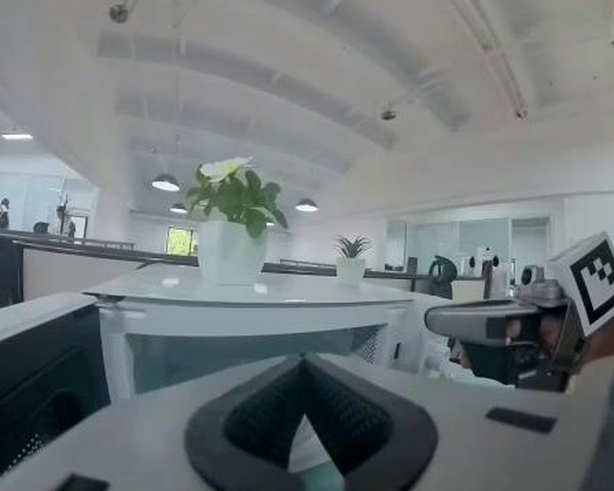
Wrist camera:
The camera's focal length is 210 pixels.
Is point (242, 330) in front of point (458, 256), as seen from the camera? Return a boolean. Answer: True
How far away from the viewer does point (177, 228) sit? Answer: It's 5.00 meters away.
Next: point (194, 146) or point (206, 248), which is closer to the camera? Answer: Point (206, 248) is closest.
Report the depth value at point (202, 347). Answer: Roughly 0.37 meters from the viewpoint.
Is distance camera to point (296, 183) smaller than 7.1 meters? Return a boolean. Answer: True
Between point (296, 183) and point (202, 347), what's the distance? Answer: Roughly 5.22 meters.
